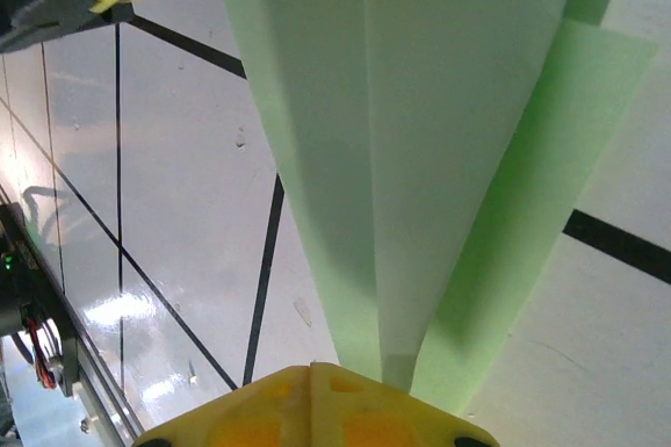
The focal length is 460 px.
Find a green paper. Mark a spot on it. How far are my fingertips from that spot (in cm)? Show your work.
Where the fingertips would meet: pixel (309, 390), depth ≈ 9.3 cm
Green paper: pixel (594, 67), depth ≈ 5.8 cm
Ahead = object depth − fingertip depth = 5.8 − 9.3 = -3.5 cm
Right of the fingertips ≈ 3.6 cm
Down from the fingertips ≈ -5.4 cm
Straight-line distance = √(ahead² + right² + down²) = √((-3.5)² + 3.6² + (-5.4)²) = 7.4 cm
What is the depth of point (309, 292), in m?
0.113
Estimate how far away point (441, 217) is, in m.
0.080
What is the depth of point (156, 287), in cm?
18.7
